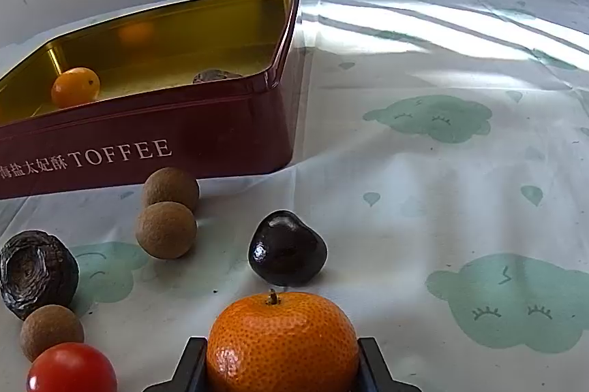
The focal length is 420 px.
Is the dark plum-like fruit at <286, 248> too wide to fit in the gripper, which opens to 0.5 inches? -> Yes.
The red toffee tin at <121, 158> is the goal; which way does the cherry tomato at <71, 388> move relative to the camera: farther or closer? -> farther
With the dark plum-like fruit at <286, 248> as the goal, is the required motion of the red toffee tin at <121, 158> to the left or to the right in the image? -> right
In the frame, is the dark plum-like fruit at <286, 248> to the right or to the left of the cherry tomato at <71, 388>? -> right
